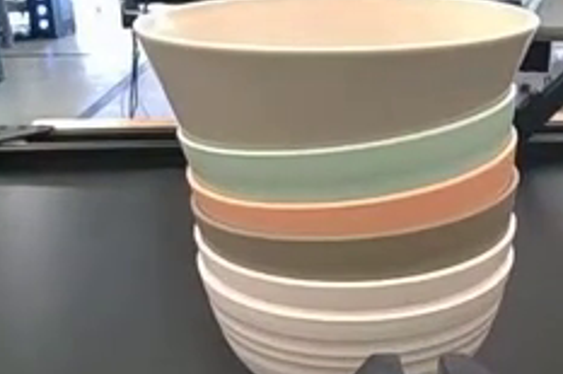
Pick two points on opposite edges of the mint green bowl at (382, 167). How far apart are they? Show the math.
Physical span: about 13.0 cm
Opposite edges: (196, 174), (508, 135)
Apparent span = sqrt((508 - 196)^2 + (174 - 135)^2) = 314 px
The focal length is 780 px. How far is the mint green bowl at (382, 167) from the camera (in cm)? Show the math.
Distance = focal length * physical span / apparent span = 780 * 13.0 / 314 = 32.3 cm
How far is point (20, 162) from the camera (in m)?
0.759
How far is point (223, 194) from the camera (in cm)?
32.2
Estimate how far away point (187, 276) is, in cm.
53.5
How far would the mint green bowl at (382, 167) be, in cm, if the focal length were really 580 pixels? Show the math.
Distance = focal length * physical span / apparent span = 580 * 13.0 / 314 = 24.0 cm
